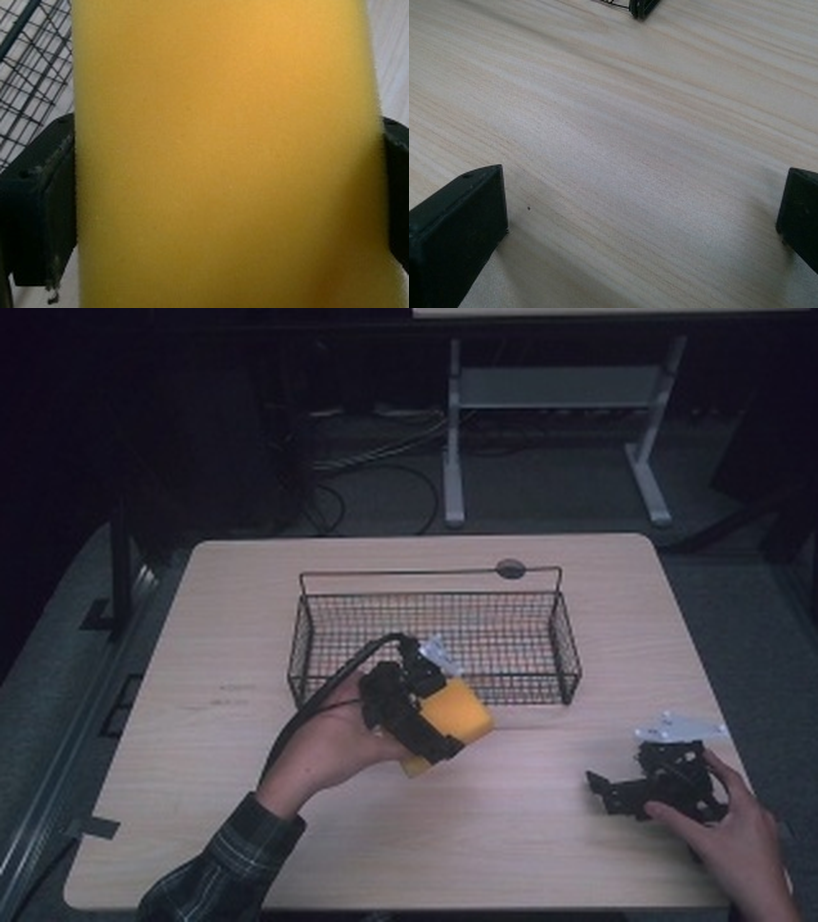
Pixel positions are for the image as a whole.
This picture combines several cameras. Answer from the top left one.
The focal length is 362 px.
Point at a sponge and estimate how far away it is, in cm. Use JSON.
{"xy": [223, 134], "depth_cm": 7.8}
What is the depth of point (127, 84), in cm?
7.9
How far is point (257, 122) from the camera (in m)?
0.078
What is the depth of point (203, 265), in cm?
7.5
